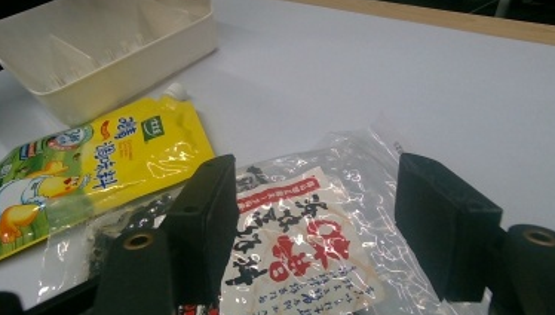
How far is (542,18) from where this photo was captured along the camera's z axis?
60.62 inches

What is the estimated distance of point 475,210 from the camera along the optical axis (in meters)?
0.067

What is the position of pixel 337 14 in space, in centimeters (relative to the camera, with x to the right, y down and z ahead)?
(8.8, -20.9, 46.4)

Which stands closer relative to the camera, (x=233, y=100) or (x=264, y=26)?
(x=233, y=100)

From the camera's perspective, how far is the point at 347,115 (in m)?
0.307

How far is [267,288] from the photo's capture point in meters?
0.176

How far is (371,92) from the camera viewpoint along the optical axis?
325 millimetres

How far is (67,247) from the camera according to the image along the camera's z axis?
25.2 cm

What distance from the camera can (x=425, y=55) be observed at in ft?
1.167

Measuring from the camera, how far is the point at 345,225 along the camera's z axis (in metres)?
0.197

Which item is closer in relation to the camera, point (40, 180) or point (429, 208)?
point (429, 208)

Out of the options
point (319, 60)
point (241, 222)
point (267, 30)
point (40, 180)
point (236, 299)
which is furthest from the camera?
point (267, 30)

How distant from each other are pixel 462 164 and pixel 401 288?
11.7 centimetres

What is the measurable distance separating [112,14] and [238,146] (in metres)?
0.301

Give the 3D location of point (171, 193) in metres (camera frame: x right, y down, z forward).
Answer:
(-0.084, 0.029, 0.260)

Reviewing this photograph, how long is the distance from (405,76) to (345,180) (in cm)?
16.6

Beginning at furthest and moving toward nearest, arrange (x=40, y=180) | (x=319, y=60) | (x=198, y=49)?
(x=198, y=49)
(x=319, y=60)
(x=40, y=180)

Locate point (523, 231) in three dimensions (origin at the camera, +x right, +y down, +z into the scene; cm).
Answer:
(5.0, 1.5, 6.4)

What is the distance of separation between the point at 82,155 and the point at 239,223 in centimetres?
18.9

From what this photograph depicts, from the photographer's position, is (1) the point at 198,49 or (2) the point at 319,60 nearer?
(2) the point at 319,60

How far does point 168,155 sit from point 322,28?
28.2cm

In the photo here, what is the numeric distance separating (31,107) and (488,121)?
512 millimetres

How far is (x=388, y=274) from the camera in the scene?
19.5cm
